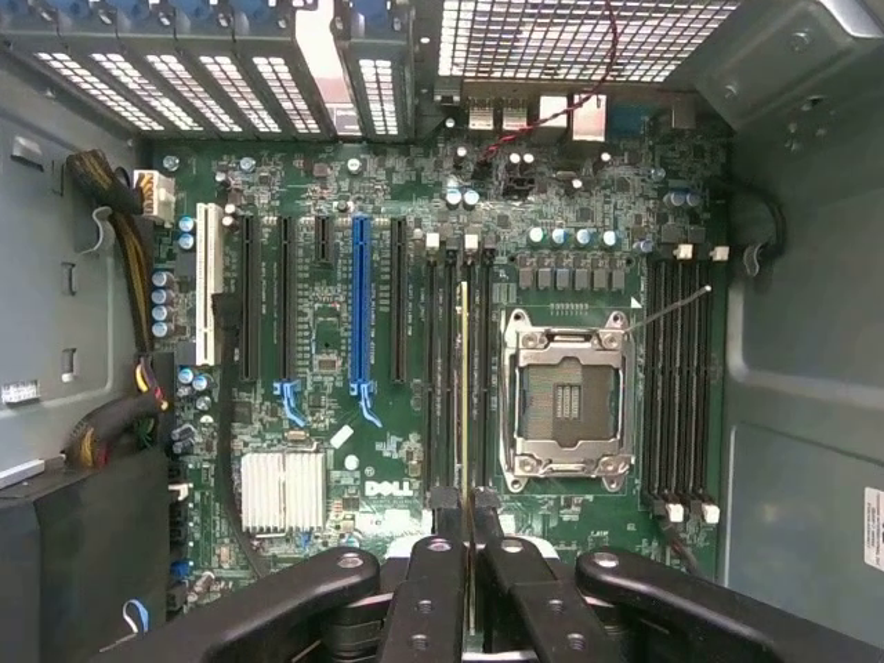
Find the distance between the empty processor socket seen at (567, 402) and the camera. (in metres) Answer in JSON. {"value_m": 0.307}
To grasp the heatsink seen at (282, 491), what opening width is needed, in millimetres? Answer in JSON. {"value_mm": 45}
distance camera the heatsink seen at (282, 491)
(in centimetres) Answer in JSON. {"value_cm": 29.9}
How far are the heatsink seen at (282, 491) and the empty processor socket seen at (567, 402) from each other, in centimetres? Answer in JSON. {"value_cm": 16.6}
